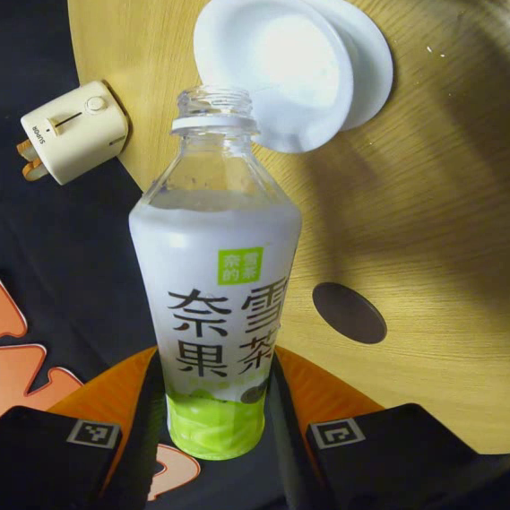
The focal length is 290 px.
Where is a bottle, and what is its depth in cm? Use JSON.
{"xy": [214, 218], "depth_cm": 7.5}
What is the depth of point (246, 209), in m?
0.078
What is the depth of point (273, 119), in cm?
14.6
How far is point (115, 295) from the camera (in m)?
0.561
